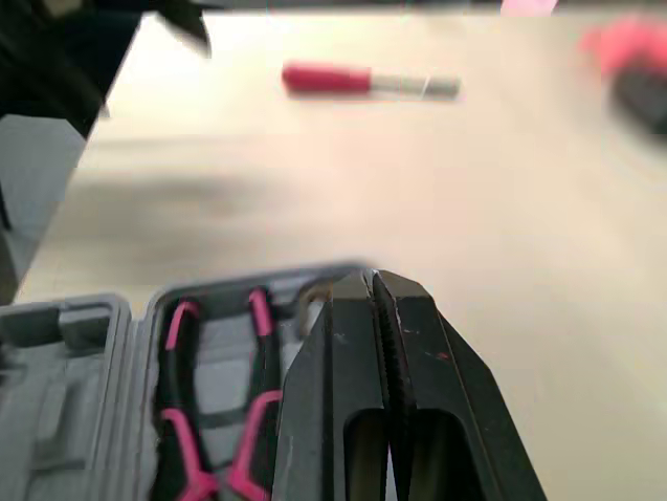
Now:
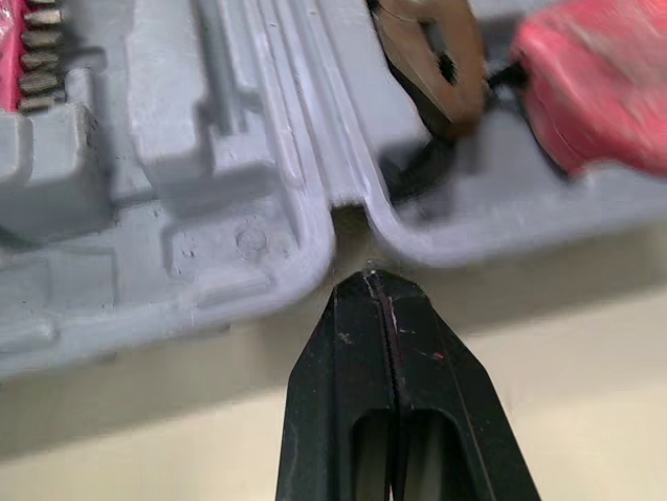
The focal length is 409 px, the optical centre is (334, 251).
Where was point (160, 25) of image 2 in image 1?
out of view
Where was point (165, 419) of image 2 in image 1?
out of view
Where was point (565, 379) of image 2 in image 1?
out of view
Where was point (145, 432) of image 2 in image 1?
out of view
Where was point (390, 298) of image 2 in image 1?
on the gripper
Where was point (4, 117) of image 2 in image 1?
out of view
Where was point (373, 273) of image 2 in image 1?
on the gripper
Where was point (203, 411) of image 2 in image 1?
out of view
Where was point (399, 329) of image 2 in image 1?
on the gripper
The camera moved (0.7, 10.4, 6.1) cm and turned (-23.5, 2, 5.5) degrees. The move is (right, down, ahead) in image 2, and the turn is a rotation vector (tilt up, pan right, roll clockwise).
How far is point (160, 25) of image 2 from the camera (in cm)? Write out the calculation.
Match in image 1: out of view, so can't triangulate
Depth by eye ≈ 11.7 cm
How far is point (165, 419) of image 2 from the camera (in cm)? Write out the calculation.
Match in image 1: out of view, so can't triangulate
Depth by eye ≈ 9.3 cm
